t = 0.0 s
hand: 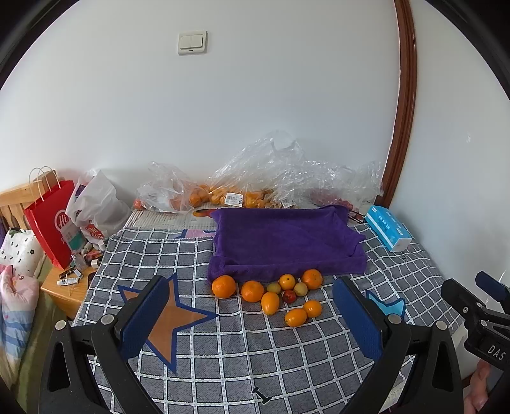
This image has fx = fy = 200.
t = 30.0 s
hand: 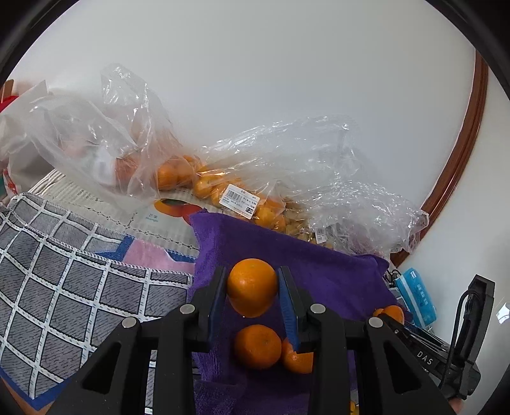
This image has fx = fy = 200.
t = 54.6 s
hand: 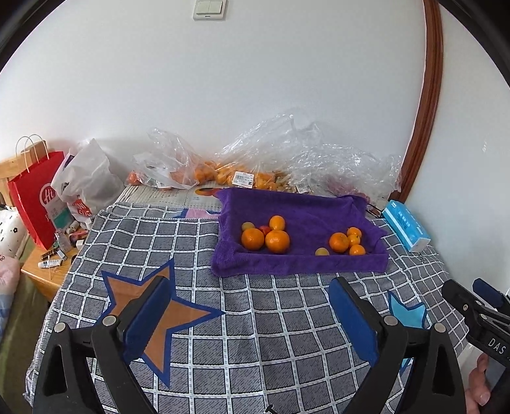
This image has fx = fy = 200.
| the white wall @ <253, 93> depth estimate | 19.8 inches |
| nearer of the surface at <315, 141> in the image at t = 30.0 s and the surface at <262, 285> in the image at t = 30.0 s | the surface at <262, 285> in the image at t = 30.0 s |
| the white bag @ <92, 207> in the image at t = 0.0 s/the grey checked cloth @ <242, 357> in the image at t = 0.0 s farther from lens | the white bag |
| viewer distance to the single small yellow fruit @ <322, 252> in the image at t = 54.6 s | 13.5 inches |
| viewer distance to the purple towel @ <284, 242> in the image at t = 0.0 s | 18.5 inches |
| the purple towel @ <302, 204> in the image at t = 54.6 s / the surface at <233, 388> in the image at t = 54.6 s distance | 16.5 inches |
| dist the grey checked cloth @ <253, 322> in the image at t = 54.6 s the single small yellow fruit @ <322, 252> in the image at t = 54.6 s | 7.1 inches |
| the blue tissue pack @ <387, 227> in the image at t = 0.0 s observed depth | 18.4 inches |
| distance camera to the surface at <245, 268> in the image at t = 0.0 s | 14.0 inches |
